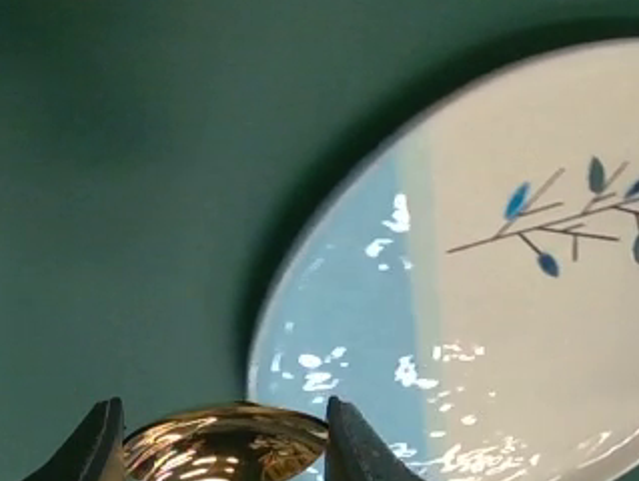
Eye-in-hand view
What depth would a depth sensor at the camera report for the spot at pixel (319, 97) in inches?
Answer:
8.5 inches
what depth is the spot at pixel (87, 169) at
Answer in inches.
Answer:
8.1 inches
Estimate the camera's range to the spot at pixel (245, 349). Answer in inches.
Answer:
10.1 inches
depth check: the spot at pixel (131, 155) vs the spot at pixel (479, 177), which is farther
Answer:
the spot at pixel (479, 177)
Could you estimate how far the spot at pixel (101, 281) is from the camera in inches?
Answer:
8.8 inches
